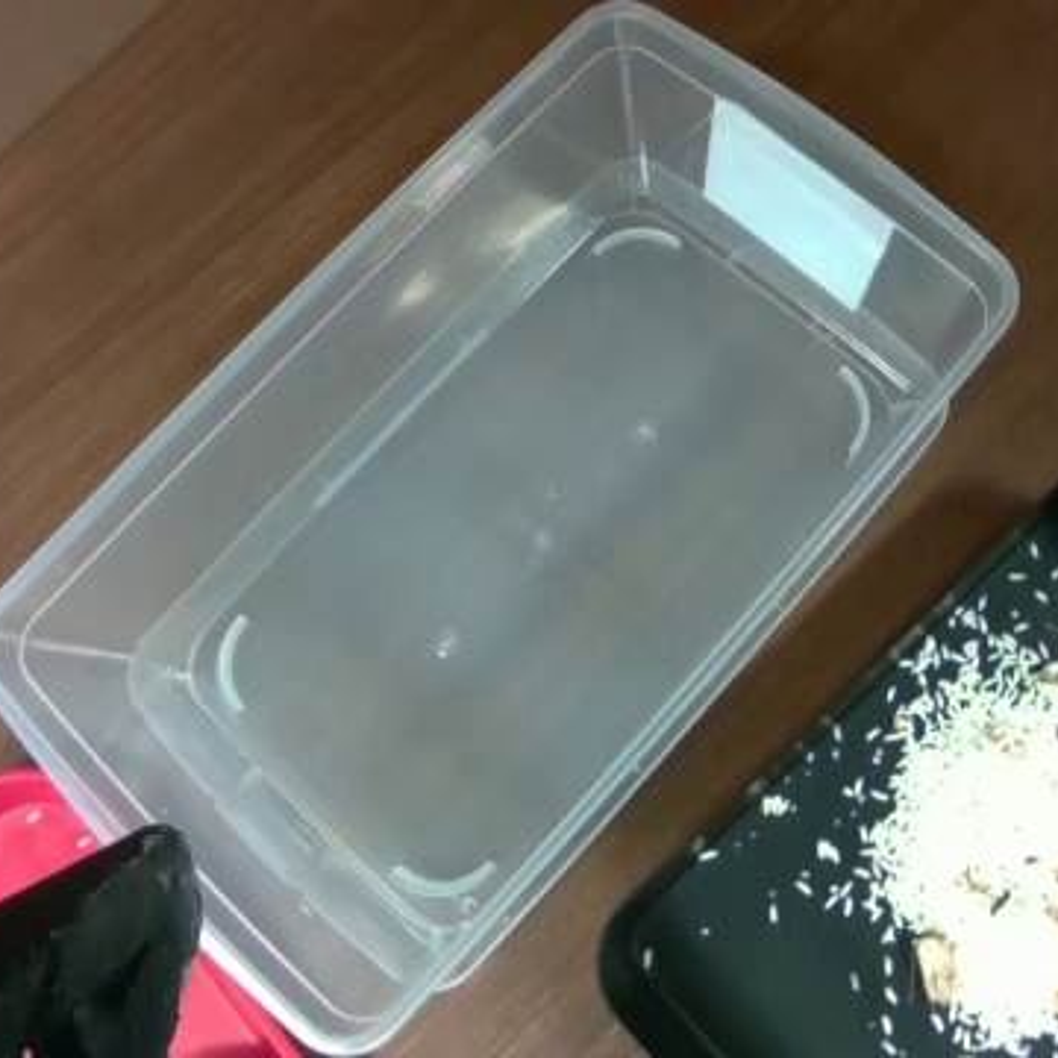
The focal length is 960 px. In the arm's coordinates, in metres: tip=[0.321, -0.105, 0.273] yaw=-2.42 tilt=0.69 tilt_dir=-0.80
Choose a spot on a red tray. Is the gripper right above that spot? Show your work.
Red tray: pixel (4, 836)
Where the gripper would land: (682, 802)
Offset right in the image ≈ -0.272 m
Offset up in the image ≈ -0.017 m
Image right, in the arm's axes = (cos(yaw), sin(yaw)) = (cos(-2.42), sin(-2.42)) = (-0.751, -0.661)
Image up, in the arm's axes = (-sin(yaw), cos(yaw)) = (0.661, -0.751)
Move = offset right × image right + offset up × image up = -0.272 × (-0.751, -0.661) + (-0.017) × (0.661, -0.751) = (0.193, 0.193) m
New position = tip + move = (0.321, -0.105) + (0.193, 0.193) = (0.514, 0.088) m
Length of the move = √(0.193² + 0.193²) = 0.273 m
Lined up (within 0.02 m)? 0.273 ≥ 0.02, so no
